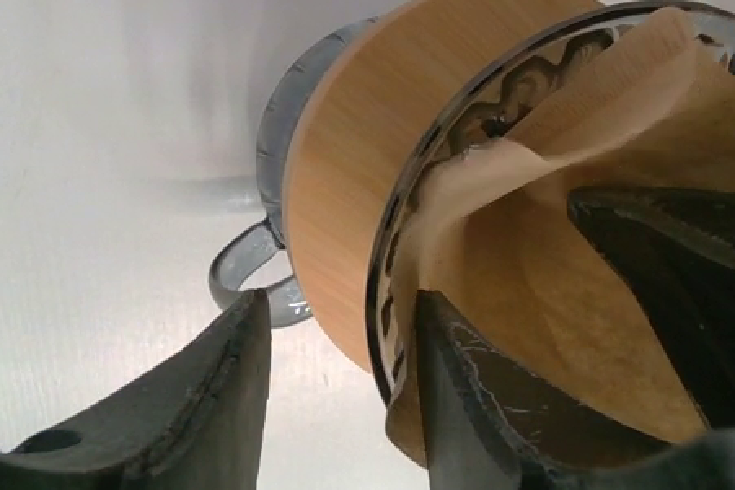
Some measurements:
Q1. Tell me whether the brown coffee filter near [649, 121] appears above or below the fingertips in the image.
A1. Above

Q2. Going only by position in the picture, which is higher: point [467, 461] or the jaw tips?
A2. The jaw tips

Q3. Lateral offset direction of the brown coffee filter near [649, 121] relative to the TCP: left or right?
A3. Right

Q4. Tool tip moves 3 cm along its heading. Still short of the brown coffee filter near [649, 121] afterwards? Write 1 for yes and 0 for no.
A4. 0

